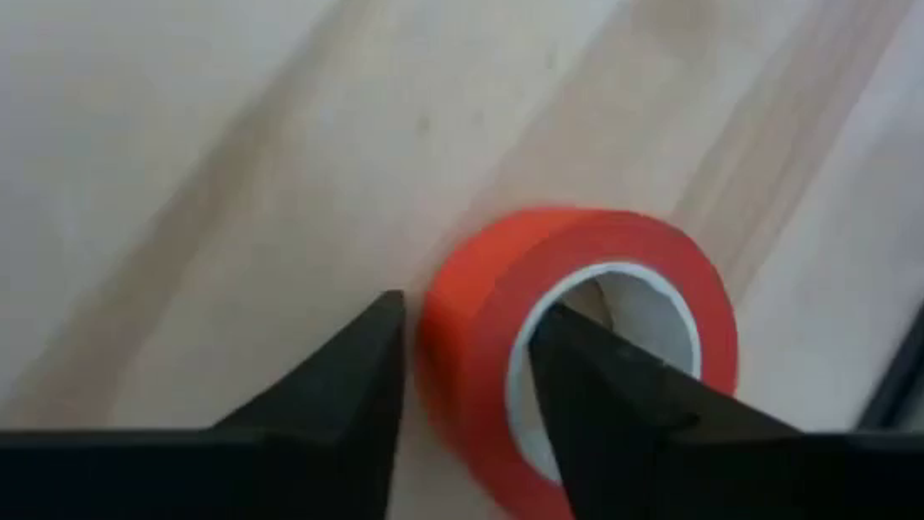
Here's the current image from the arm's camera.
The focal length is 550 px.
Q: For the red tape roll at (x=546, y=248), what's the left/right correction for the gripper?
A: 0.011 m right.
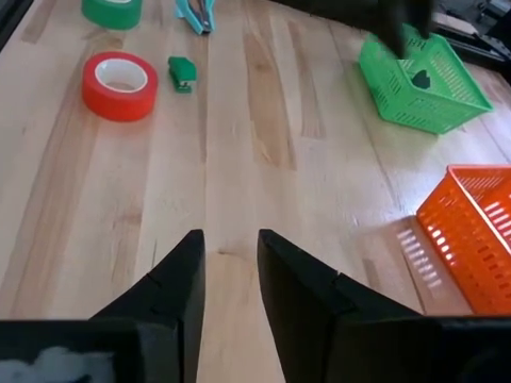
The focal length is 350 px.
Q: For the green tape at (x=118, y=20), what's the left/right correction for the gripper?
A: 0.099 m left.
